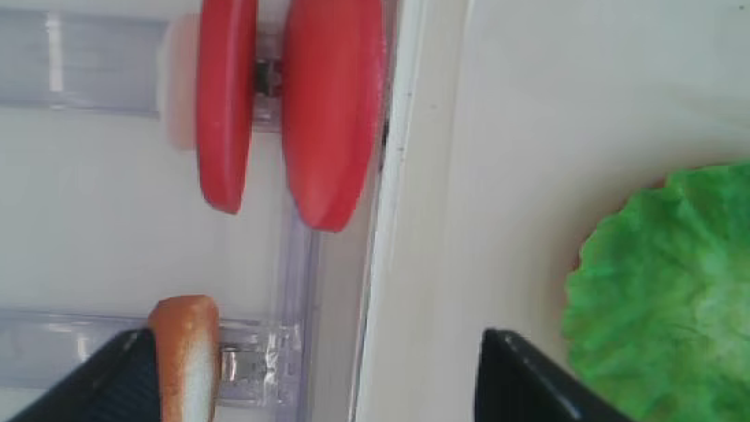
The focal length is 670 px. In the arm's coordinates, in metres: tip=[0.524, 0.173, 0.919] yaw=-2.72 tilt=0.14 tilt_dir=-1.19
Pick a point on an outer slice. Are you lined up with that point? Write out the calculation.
Outer slice: pixel (334, 36)
Going straight down, the gripper lands at: (313, 238)
Error right in the picture: about 0.005 m
Error up in the picture: about 0.056 m
Picture right, in the arm's axes = (cos(yaw), sin(yaw)) = (cos(-2.72), sin(-2.72)) = (-0.912, -0.409)
Picture up, in the arm's axes = (-sin(yaw), cos(yaw)) = (0.409, -0.912)
Move = error right * picture right + error up * picture up = 0.005 * (-0.912, -0.409) + 0.056 * (0.409, -0.912) = (0.018, -0.053) m
Target = tip + move = (0.524, 0.173) + (0.018, -0.053) = (0.542, 0.120) m
Distance to move = sqrt(0.018^2 + (-0.053)^2) = 0.056 m
Lined up (within 0.02 m)? 0.056 >= 0.02, so no
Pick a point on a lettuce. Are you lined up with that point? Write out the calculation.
Lettuce: pixel (657, 314)
Going straight down, the gripper lands at: (313, 238)
Error right in the picture: about 0.127 m
Error up in the picture: about -0.043 m
Picture right, in the arm's axes = (cos(yaw), sin(yaw)) = (cos(-2.72), sin(-2.72)) = (-0.912, -0.409)
Picture up, in the arm's axes = (-sin(yaw), cos(yaw)) = (0.409, -0.912)
Move = error right * picture right + error up * picture up = 0.127 * (-0.912, -0.409) + (-0.043) * (0.409, -0.912) = (-0.133, -0.013) m
Target = tip + move = (0.524, 0.173) + (-0.133, -0.013) = (0.391, 0.160) m
Distance to move = sqrt((-0.133)^2 + (-0.013)^2) = 0.134 m
Lined up (within 0.02 m)? 0.134 >= 0.02, so no
